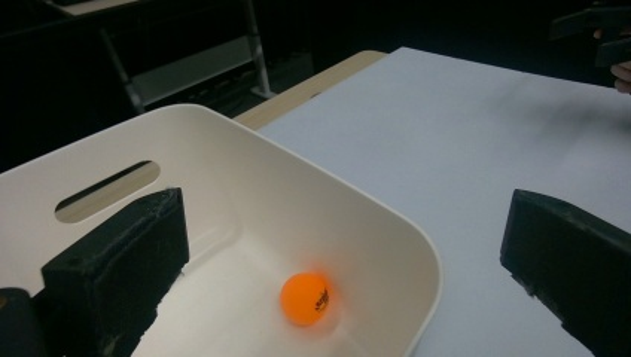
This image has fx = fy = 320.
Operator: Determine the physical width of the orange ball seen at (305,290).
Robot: A grasp on the orange ball seen at (305,290) requires a jaw opening of about 0.039 m.
